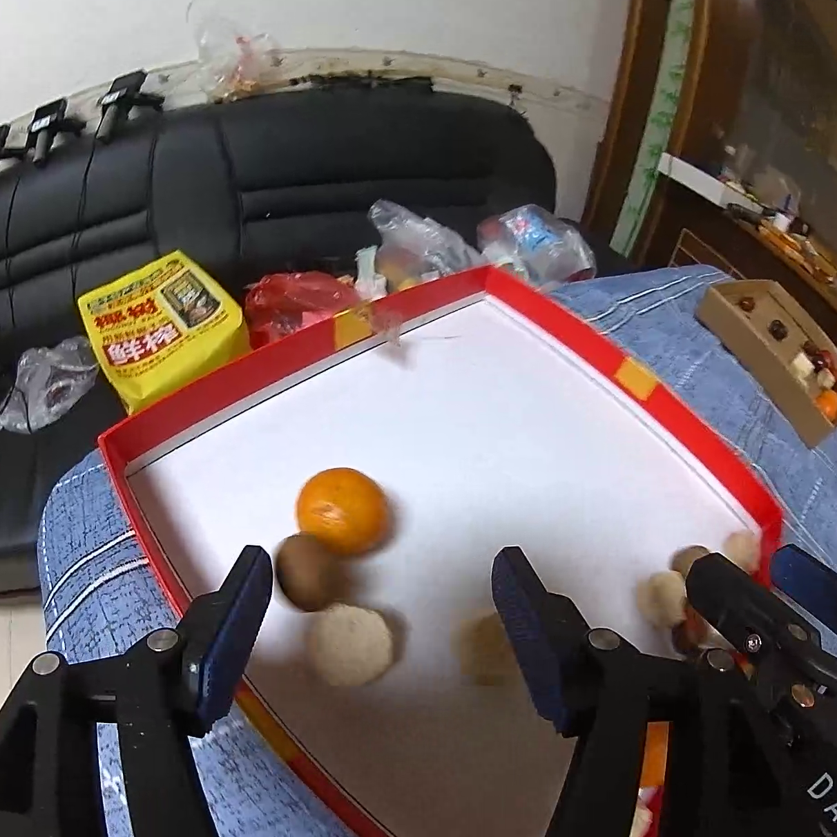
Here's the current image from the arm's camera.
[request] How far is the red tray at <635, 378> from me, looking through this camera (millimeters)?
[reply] 227 mm.
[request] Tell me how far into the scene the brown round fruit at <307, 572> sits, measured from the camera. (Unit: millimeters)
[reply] 127 mm.
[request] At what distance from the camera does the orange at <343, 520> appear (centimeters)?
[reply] 14.0 cm.
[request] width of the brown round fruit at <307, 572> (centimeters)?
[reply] 2.6 cm.
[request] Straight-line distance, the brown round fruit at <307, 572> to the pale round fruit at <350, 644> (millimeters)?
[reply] 28 mm.
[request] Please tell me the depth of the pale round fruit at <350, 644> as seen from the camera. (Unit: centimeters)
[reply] 12.5 cm.
